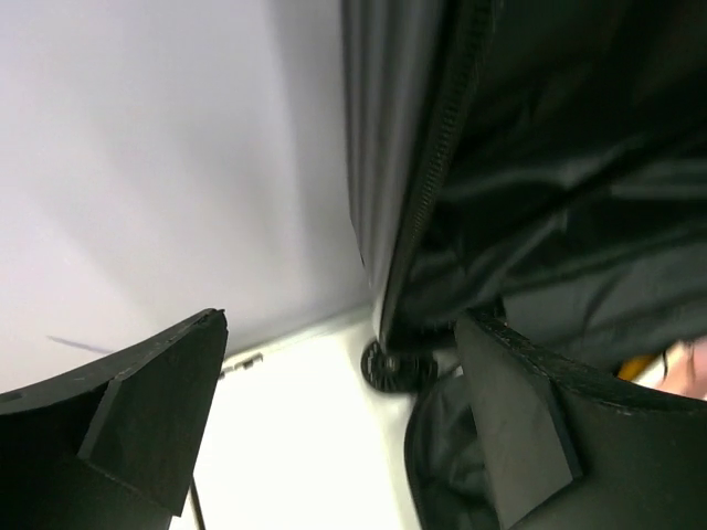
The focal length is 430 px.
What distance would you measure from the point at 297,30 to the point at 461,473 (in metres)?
0.314

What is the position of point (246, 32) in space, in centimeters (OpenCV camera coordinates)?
(-4.5, -9.8, 17.5)

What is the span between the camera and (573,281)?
0.311 meters

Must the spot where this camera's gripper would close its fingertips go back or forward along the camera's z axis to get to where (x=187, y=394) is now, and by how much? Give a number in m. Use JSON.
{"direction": "back", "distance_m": 0.030}

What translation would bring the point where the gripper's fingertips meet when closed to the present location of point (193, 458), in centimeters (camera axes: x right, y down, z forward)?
(-4.1, 3.8, -2.6)

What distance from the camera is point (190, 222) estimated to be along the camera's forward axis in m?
0.266

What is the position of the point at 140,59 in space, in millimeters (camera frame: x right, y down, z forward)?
(-86, -84, 170)

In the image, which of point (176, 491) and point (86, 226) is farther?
point (86, 226)

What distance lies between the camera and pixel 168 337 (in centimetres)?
11.7

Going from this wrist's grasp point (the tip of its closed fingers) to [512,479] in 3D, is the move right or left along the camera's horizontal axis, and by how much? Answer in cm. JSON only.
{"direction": "right", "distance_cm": 4.2}

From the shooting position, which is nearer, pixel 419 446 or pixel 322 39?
pixel 322 39

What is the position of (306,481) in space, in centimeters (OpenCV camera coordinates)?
(-4.4, 18.5, 37.7)

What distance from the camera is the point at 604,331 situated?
1.018 ft

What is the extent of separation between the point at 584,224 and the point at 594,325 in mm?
75

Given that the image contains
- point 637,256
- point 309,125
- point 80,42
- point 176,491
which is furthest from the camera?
point 637,256

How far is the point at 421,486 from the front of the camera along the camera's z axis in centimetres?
31.1

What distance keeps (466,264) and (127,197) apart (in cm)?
21.6

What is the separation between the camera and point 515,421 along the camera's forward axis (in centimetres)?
9.8

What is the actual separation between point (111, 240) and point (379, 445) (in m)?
0.276

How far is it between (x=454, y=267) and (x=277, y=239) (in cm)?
12.8

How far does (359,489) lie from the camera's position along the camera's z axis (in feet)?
1.223

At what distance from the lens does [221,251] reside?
30.5cm

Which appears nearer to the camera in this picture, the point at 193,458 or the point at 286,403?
the point at 193,458

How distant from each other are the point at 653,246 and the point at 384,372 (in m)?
0.241

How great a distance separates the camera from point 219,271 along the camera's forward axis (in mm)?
325

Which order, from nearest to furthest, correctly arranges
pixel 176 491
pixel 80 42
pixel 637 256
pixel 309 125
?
pixel 176 491, pixel 80 42, pixel 309 125, pixel 637 256

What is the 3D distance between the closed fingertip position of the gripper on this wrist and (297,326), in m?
0.308
